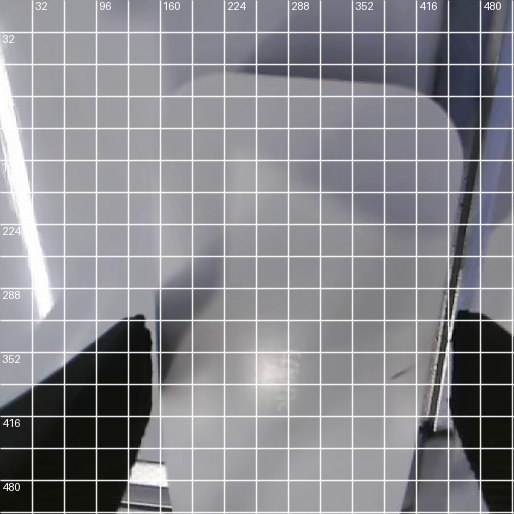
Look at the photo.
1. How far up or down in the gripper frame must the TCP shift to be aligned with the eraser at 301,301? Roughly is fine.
Up by 17mm.
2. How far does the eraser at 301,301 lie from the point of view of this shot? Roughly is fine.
107mm.
